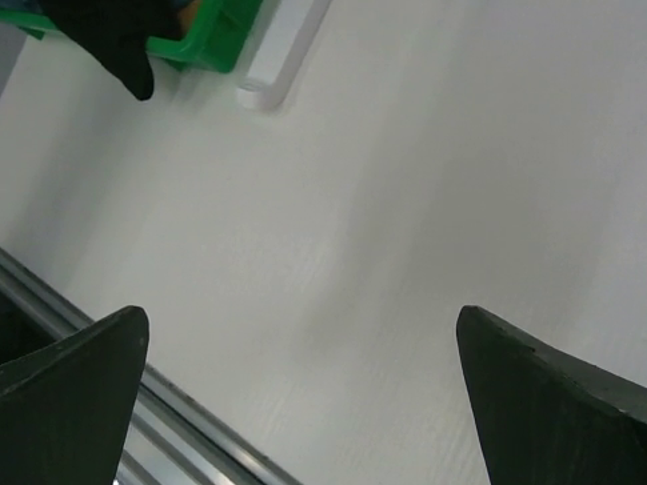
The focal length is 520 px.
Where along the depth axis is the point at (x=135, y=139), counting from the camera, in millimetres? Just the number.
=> 493
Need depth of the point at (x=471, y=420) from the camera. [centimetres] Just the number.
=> 29.8
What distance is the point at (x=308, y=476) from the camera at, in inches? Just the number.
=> 13.3
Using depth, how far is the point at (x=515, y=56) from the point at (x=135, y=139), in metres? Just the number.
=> 0.341
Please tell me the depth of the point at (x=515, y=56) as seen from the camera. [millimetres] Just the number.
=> 334
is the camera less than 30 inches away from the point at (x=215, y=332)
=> Yes
